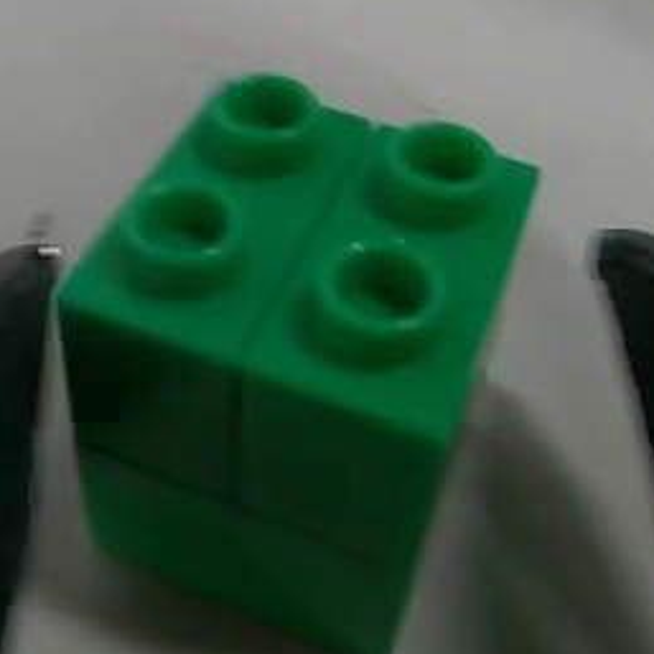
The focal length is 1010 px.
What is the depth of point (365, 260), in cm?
8.5
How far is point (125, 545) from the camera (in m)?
0.10
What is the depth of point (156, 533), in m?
0.10
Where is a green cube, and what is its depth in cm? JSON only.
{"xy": [293, 349], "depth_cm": 7.8}
